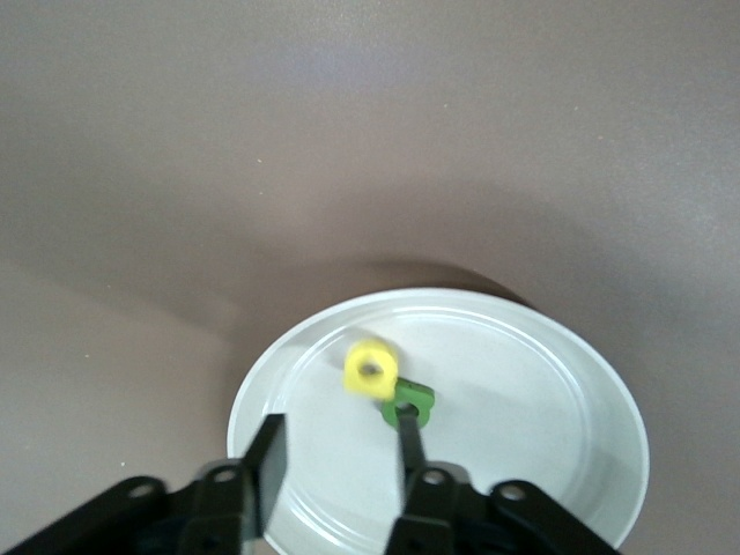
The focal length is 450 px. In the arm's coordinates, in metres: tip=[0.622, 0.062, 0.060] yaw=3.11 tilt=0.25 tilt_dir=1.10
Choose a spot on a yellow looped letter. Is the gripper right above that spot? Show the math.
Yellow looped letter: at (371, 370)
Going straight down, the gripper lands at: (359, 374)
Error right in the picture ≈ 0.005 m
Error up in the picture ≈ -0.001 m
Picture right, in the arm's axes = (cos(yaw), sin(yaw)) = (cos(3.11), sin(3.11)) = (-1.000, 0.032)
Picture up, in the arm's axes = (-sin(yaw), cos(yaw)) = (-0.032, -1.000)
Move = error right × picture right + error up × picture up = 0.005 × (-1.000, 0.032) + (-0.001) × (-0.032, -1.000) = (-0.005, 0.001) m
New position = tip + move = (0.622, 0.062) + (-0.005, 0.001) = (0.617, 0.063) m
Length of the move = √((-0.005)² + 0.001²) = 0.005 m
Lined up (within 0.02 m)? 0.005 < 0.02, so yes
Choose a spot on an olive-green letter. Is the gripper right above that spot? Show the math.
Olive-green letter: at (412, 401)
Going straight down, the gripper lands at: (359, 374)
Error right in the picture ≈ 0.025 m
Error up in the picture ≈ -0.017 m
Picture right, in the arm's axes = (cos(yaw), sin(yaw)) = (cos(3.11), sin(3.11)) = (-1.000, 0.032)
Picture up, in the arm's axes = (-sin(yaw), cos(yaw)) = (-0.032, -1.000)
Move = error right × picture right + error up × picture up = 0.025 × (-1.000, 0.032) + (-0.017) × (-0.032, -1.000) = (-0.024, 0.018) m
New position = tip + move = (0.622, 0.062) + (-0.024, 0.018) = (0.598, 0.080) m
Length of the move = √((-0.024)² + 0.018²) = 0.030 m
Lined up (within 0.02 m)? 0.030 ≥ 0.02, so no
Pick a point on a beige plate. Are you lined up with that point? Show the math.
Beige plate: at (545, 404)
Going straight down, the gripper lands at: (359, 374)
Error right in the picture ≈ 0.088 m
Error up in the picture ≈ -0.017 m
Picture right, in the arm's axes = (cos(yaw), sin(yaw)) = (cos(3.11), sin(3.11)) = (-1.000, 0.032)
Picture up, in the arm's axes = (-sin(yaw), cos(yaw)) = (-0.032, -1.000)
Move = error right × picture right + error up × picture up = 0.088 × (-1.000, 0.032) + (-0.017) × (-0.032, -1.000) = (-0.087, 0.020) m
New position = tip + move = (0.622, 0.062) + (-0.087, 0.020) = (0.535, 0.082) m
Length of the move = √((-0.087)² + 0.020²) = 0.089 m
Lined up (within 0.02 m)? 0.089 ≥ 0.02, so no
